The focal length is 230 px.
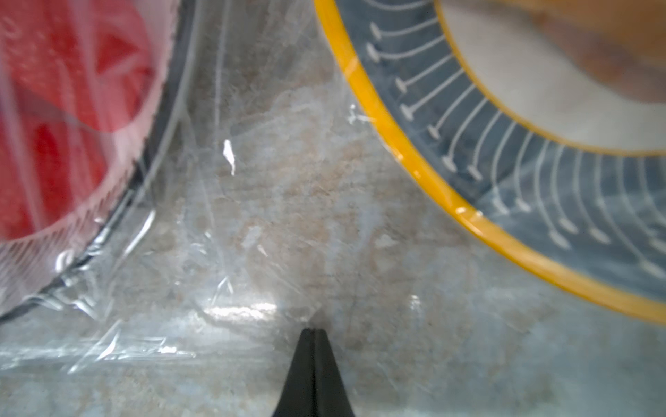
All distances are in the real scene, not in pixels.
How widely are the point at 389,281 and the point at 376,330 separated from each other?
2.1cm

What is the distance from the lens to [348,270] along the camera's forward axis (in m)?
0.097

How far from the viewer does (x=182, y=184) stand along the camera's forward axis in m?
0.099

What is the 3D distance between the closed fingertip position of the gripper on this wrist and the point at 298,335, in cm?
1.2

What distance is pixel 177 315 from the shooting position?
10.7cm

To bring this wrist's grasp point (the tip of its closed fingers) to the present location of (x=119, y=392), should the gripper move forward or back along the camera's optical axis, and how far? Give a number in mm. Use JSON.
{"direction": "forward", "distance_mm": 19}

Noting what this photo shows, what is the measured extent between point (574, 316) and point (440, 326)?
49 mm

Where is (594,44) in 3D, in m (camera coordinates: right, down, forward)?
(0.090, -0.050, 0.076)

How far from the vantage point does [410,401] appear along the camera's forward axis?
0.100m

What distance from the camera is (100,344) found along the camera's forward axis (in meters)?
0.113

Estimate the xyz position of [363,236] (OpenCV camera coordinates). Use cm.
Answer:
(1.8, 1.0, 9.5)

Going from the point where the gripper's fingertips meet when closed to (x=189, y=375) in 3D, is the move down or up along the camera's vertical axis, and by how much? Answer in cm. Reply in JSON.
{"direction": "down", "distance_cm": 2.2}

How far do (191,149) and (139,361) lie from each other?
0.097 meters

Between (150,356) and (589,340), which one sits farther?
(150,356)

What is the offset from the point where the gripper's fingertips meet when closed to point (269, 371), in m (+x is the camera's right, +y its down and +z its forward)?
(-0.023, 0.018, 0.010)

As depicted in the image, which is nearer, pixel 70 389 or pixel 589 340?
pixel 589 340

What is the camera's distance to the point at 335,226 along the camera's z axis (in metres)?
0.095

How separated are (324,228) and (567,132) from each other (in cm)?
8.9

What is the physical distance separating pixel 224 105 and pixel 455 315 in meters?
0.122

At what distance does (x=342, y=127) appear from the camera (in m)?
0.090

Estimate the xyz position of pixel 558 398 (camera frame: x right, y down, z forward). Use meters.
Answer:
(0.096, 0.070, 0.093)

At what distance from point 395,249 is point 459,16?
3.12 inches

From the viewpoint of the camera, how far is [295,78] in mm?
90

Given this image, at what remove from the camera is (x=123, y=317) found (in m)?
0.110
